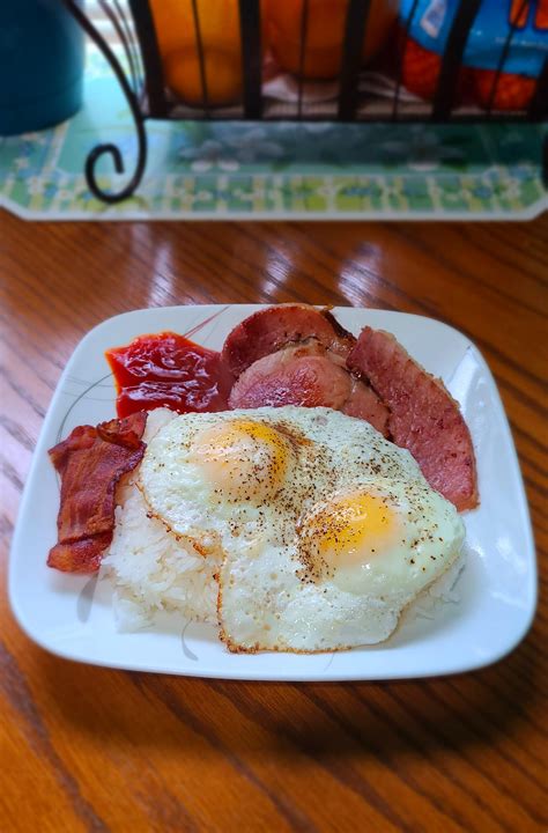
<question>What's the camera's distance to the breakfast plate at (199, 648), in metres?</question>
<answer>0.530 metres</answer>
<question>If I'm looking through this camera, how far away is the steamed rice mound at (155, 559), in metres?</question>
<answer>0.561 metres</answer>
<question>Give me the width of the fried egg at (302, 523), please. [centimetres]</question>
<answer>12.3 centimetres</answer>
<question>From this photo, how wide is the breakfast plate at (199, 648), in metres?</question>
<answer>0.244 metres</answer>
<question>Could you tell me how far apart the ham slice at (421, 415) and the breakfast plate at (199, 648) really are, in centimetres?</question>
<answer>17.8 centimetres</answer>
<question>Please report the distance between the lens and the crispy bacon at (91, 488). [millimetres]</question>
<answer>577 millimetres</answer>
